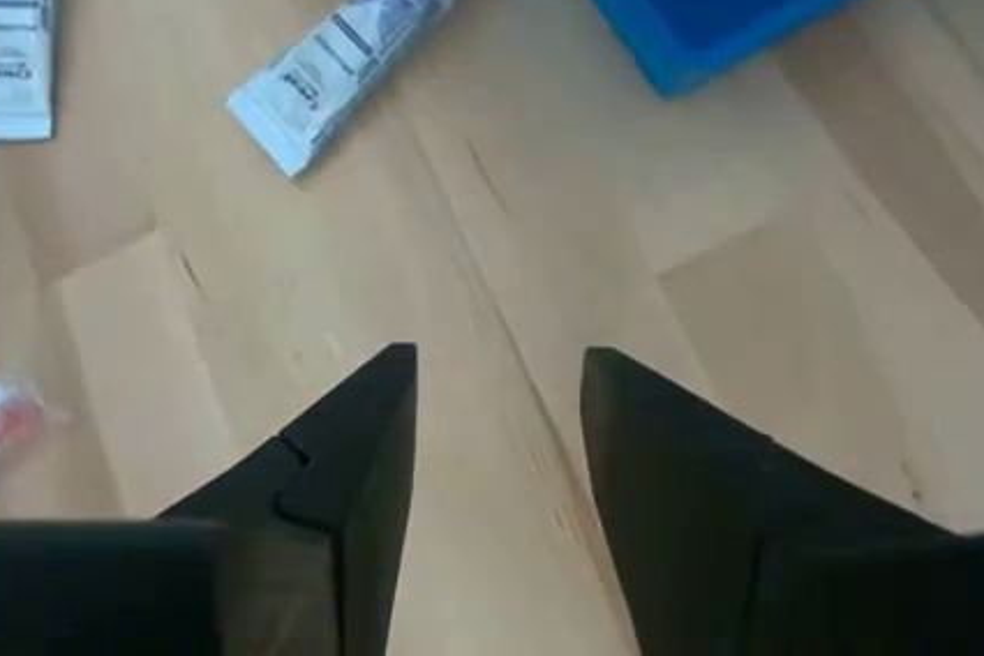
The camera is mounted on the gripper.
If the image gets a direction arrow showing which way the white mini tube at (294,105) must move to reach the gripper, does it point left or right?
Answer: right
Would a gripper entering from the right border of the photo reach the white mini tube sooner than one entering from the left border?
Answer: no
